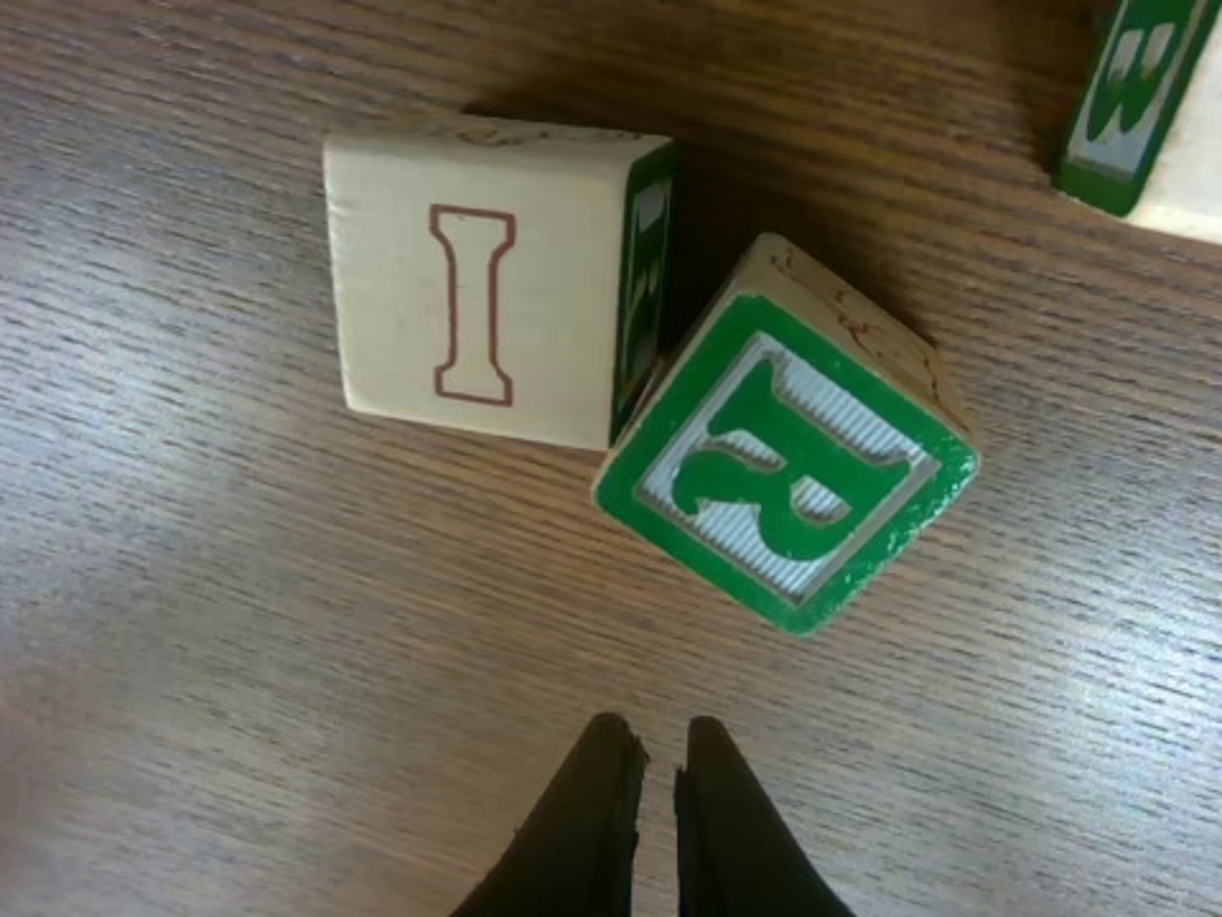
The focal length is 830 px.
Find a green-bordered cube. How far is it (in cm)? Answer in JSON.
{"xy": [793, 459], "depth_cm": 8.3}
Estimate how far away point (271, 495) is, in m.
0.138
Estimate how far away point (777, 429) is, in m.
0.082
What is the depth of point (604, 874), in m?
0.066
